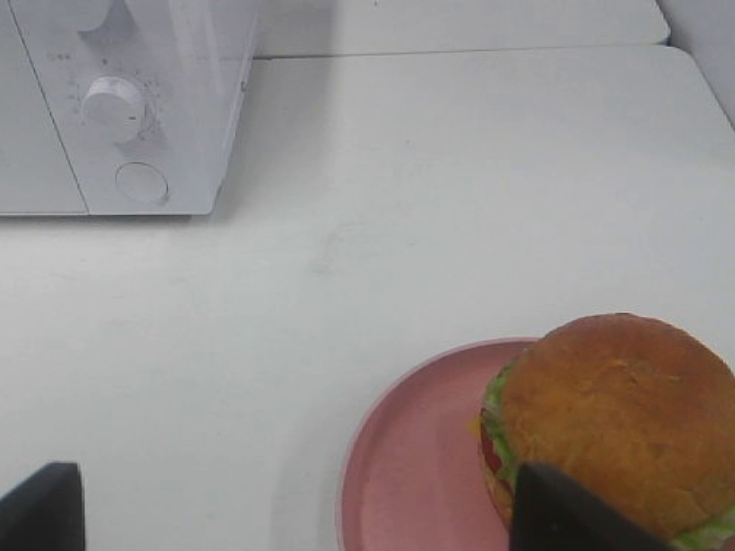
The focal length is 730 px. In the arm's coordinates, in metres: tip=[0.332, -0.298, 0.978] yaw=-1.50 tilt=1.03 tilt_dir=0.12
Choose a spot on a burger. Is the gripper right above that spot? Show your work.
Burger: pixel (621, 423)
Going straight down, the gripper lands: below the picture
Error right in the picture ≈ 0.120 m
Error up in the picture ≈ 0.096 m
Picture right, in the arm's axes = (cos(yaw), sin(yaw)) = (cos(-1.50), sin(-1.50)) = (0.071, -0.997)
Picture up, in the arm's axes = (-sin(yaw), cos(yaw)) = (0.997, 0.071)
Move = error right × picture right + error up × picture up = 0.120 × (0.071, -0.997) + 0.096 × (0.997, 0.071) = (0.104, -0.113) m
Target = tip + move = (0.332, -0.298) + (0.104, -0.113) = (0.436, -0.411) m
Distance to move = √(0.104² + (-0.113)²) = 0.154 m
Lined up (within 0.02 m)? 0.154 ≥ 0.02, so no
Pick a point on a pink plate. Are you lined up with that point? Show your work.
Pink plate: pixel (417, 513)
Going straight down, the gripper lands: below the picture
Error right in the picture ≈ 0.047 m
Error up in the picture ≈ 0.103 m
Picture right, in the arm's axes = (cos(yaw), sin(yaw)) = (cos(-1.50), sin(-1.50)) = (0.071, -0.997)
Picture up, in the arm's axes = (-sin(yaw), cos(yaw)) = (0.997, 0.071)
Move = error right × picture right + error up × picture up = 0.047 × (0.071, -0.997) + 0.103 × (0.997, 0.071) = (0.106, -0.040) m
Target = tip + move = (0.332, -0.298) + (0.106, -0.040) = (0.438, -0.338) m
Distance to move = √(0.106² + (-0.040)²) = 0.113 m
Lined up (within 0.02 m)? 0.113 ≥ 0.02, so no
